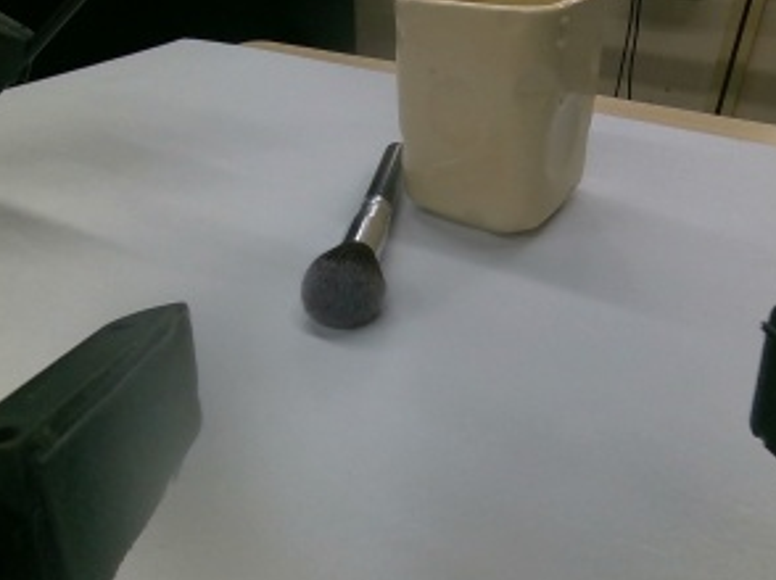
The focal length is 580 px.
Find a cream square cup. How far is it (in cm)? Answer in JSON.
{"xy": [497, 30], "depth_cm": 23.1}
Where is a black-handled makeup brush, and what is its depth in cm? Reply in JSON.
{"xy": [341, 283], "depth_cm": 23.1}
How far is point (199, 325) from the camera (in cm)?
24.4
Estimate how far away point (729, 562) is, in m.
0.16
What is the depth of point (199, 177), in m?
0.36
